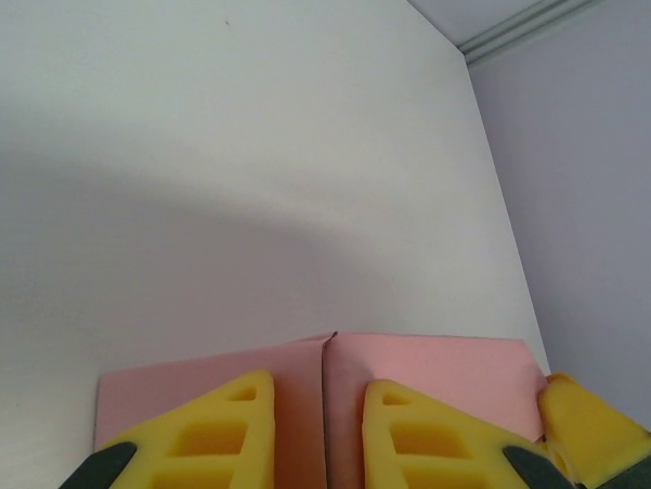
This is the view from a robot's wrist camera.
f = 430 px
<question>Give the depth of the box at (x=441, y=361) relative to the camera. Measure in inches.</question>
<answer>4.9 in</answer>
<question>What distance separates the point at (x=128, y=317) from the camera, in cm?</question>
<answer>16.1 cm</answer>
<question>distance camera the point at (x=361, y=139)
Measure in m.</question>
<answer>0.344 m</answer>
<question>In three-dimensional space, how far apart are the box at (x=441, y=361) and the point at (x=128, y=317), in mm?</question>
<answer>115 mm</answer>
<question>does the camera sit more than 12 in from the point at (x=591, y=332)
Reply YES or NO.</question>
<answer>YES</answer>
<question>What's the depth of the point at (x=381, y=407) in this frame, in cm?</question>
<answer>7.6 cm</answer>
